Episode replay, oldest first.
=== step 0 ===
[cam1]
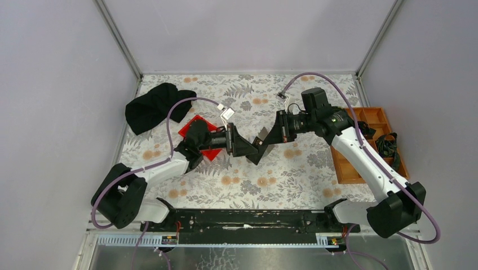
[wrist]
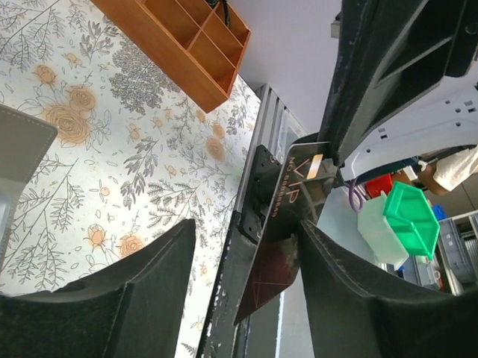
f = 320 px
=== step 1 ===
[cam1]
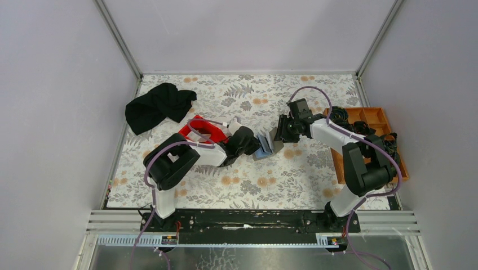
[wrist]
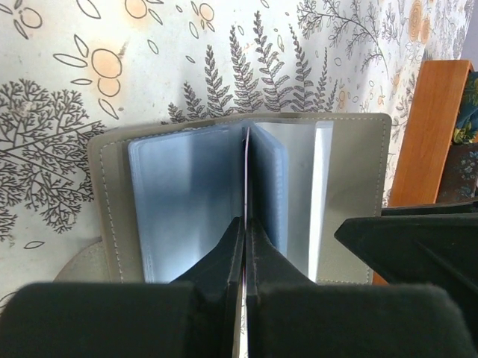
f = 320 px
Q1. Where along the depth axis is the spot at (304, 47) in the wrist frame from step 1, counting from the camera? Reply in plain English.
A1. The spot at (304, 47) in the wrist frame from step 1 sits 7.7 inches from the camera.

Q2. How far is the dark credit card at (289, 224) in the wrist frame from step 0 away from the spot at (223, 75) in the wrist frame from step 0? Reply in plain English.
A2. The straight-line distance between the dark credit card at (289, 224) in the wrist frame from step 0 and the spot at (223, 75) in the wrist frame from step 0 is 17.8 inches.

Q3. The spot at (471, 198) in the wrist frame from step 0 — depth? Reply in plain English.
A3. The spot at (471, 198) in the wrist frame from step 0 has a depth from the camera of 136.2 inches.

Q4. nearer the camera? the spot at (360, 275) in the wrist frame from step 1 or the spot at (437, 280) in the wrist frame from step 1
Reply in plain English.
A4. Comparing how far the spot at (360, 275) in the wrist frame from step 1 and the spot at (437, 280) in the wrist frame from step 1 are from the camera, the nearer is the spot at (437, 280) in the wrist frame from step 1.

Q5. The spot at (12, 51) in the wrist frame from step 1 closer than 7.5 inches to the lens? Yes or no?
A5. Yes

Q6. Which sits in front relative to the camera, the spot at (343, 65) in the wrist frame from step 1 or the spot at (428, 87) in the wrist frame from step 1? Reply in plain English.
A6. Checking the spot at (343, 65) in the wrist frame from step 1 against the spot at (428, 87) in the wrist frame from step 1, the one with less depth is the spot at (343, 65) in the wrist frame from step 1.

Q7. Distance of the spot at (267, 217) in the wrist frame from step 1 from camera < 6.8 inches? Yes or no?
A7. Yes

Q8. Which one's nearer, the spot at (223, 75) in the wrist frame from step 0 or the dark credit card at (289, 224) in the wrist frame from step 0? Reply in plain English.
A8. Depth-wise, of the spot at (223, 75) in the wrist frame from step 0 and the dark credit card at (289, 224) in the wrist frame from step 0, the nearer is the dark credit card at (289, 224) in the wrist frame from step 0.

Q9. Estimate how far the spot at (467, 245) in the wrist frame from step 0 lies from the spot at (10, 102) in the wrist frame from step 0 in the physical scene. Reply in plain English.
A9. The straight-line distance between the spot at (10, 102) in the wrist frame from step 0 and the spot at (467, 245) in the wrist frame from step 0 is 161.8 inches.

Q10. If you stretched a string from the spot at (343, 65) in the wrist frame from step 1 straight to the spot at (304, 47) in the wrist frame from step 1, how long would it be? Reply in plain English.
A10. The distance from the spot at (343, 65) in the wrist frame from step 1 to the spot at (304, 47) in the wrist frame from step 1 is 2.1 inches.

